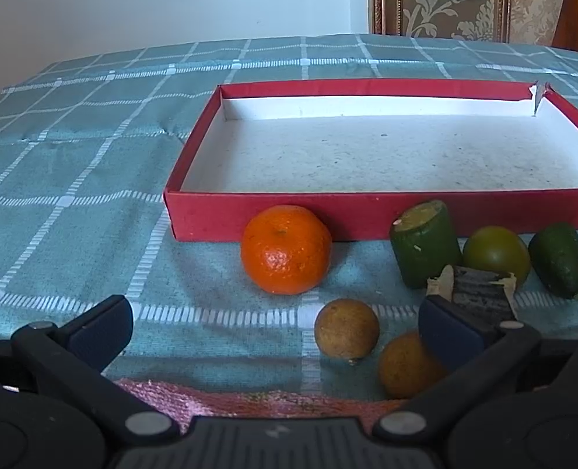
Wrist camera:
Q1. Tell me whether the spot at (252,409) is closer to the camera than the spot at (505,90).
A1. Yes

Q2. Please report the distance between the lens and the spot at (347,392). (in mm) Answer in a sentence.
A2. The depth is 166 millimeters.

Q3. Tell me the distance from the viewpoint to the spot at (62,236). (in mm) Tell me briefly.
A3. Estimated at 257 millimeters.

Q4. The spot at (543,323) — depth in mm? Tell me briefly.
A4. Maybe 185 millimeters.

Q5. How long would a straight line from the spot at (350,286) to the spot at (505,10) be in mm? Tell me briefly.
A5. Roughly 1042 millimeters.

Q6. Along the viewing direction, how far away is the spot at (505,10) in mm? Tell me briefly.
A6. Maybe 900 millimeters.

